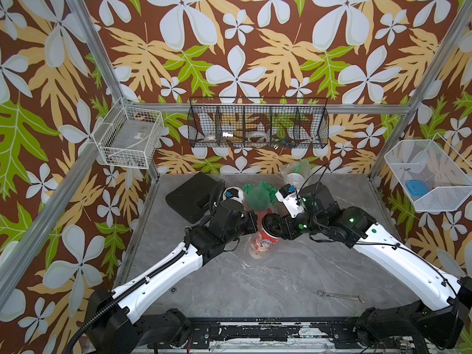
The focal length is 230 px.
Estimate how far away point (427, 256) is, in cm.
87.5
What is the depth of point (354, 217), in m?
0.499
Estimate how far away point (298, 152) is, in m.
1.162
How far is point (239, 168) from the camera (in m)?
1.244
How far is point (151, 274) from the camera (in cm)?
45.9
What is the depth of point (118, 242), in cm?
93.2
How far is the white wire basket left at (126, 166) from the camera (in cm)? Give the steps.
Physical span: about 14.7 cm
Opposite edges: (105, 164), (147, 169)
Span in pixels = sqrt((147 - 105)^2 + (169 - 164)^2) = 42 px
Distance = focal length * physical span / span in pixels = 230 * 14.7 / 42 = 80.5 cm
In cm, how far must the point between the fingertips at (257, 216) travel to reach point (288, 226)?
17.9
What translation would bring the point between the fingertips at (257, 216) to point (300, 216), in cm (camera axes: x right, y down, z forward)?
11.3, -1.3, -15.6
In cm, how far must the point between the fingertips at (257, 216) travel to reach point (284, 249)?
26.9
